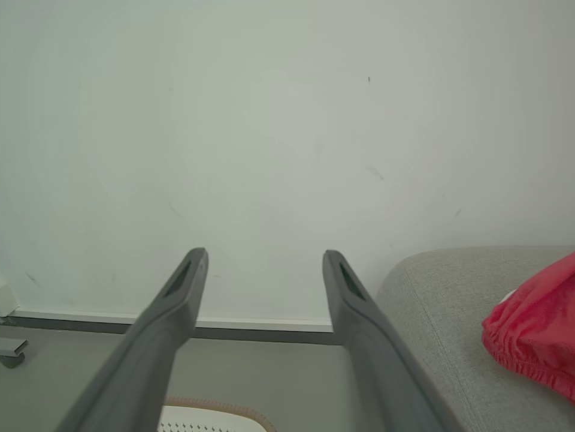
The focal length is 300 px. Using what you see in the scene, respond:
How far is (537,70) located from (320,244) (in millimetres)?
468

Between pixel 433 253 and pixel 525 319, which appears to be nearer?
pixel 525 319

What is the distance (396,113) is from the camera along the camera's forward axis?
1.757 feet

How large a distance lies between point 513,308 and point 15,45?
0.899 m

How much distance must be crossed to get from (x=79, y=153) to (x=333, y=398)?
76.6 centimetres

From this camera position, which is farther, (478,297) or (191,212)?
(191,212)

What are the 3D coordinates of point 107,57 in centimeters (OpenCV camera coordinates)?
(-34.0, -29.9, 54.1)

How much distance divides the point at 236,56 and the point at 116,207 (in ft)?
1.377

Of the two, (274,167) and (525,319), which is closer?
(525,319)

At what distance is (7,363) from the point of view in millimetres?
662

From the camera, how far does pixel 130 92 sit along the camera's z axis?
55.8 centimetres

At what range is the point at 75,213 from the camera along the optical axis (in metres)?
0.664

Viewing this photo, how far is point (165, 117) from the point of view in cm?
57.0

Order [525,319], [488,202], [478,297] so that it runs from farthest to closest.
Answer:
[488,202] > [478,297] > [525,319]

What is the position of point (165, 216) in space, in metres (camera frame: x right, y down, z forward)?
(-0.282, 0.001, 0.648)

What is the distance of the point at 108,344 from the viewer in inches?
29.57

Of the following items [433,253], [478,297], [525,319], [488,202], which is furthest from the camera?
[488,202]

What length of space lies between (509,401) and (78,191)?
2.674ft

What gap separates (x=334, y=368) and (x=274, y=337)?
17.0 cm

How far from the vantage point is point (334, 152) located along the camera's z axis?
56.9 cm

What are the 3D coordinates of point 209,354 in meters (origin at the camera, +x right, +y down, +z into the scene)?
(-0.206, 0.362, 0.720)

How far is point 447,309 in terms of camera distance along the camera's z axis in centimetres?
35.1

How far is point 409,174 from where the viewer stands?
0.572 metres
